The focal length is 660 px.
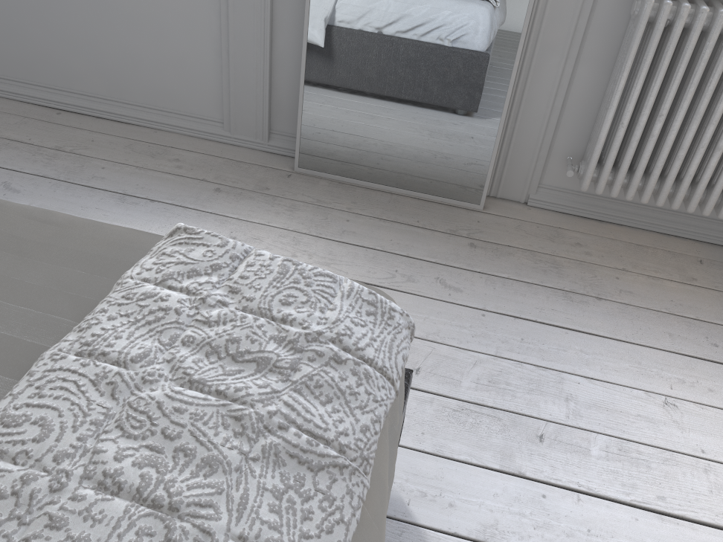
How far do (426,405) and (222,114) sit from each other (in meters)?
1.41

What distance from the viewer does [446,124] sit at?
2107mm

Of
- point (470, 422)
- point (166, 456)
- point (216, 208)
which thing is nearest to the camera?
point (166, 456)

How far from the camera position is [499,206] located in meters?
2.27

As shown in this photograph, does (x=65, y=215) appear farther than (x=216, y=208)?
No

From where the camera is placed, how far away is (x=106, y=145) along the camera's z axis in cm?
233

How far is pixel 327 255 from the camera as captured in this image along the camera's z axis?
6.36 ft

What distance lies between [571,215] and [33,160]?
1.83 m

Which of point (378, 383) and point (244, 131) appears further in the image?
point (244, 131)

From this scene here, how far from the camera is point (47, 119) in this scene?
8.00ft

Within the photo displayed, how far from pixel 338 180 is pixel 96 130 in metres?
0.92

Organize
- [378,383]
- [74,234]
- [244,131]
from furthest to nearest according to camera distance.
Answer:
[244,131]
[74,234]
[378,383]

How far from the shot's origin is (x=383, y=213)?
2.15m

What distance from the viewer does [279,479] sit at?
2.14 feet

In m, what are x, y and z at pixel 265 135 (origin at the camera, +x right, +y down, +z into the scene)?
(-0.35, -0.49, 2.38)

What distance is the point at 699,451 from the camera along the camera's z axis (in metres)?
1.49

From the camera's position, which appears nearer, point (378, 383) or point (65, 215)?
point (378, 383)

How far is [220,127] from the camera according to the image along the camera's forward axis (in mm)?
2425

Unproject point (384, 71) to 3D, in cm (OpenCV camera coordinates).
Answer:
(7, -63, 206)

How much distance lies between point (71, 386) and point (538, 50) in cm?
174

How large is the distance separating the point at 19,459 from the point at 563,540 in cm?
103

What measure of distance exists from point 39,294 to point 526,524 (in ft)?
3.21

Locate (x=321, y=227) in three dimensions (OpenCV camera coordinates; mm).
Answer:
(-123, -134, 2049)
